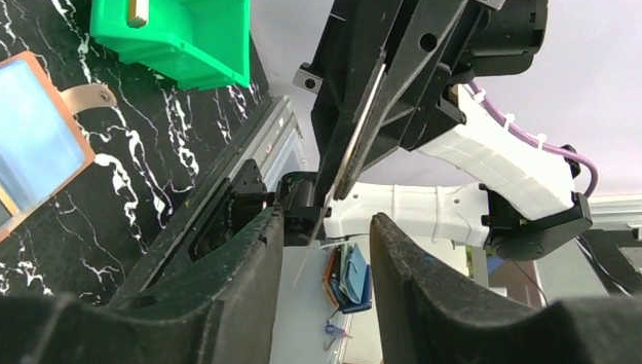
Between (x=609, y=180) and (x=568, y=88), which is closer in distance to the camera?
(x=568, y=88)

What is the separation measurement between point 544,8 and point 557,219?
0.828 ft

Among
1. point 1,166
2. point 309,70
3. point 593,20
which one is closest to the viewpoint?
point 309,70

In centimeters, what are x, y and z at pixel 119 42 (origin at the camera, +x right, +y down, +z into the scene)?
(-18.5, -12.8, 40.5)

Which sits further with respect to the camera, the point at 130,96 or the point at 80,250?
the point at 130,96

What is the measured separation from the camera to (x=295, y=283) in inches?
31.83

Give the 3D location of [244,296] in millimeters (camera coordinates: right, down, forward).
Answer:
(-14, 21, 84)

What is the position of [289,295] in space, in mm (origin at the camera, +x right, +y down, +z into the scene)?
(-54, 196, 780)

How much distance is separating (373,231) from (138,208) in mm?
392

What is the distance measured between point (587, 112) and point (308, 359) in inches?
25.64

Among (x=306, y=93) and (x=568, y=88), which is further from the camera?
(x=306, y=93)

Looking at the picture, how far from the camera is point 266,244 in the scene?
0.11 meters

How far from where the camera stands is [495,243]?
49.8cm

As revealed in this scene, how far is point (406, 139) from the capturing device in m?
0.25

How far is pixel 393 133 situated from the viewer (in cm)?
23.8

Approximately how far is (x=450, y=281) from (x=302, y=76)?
0.18 metres

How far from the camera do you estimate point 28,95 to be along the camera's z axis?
0.34 m

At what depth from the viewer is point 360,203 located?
1.763 feet

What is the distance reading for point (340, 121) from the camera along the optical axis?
0.19 m

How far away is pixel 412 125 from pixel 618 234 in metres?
0.77

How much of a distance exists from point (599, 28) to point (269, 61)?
0.52 meters

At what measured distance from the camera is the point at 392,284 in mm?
91

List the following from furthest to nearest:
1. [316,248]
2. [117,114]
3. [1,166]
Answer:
[316,248]
[117,114]
[1,166]
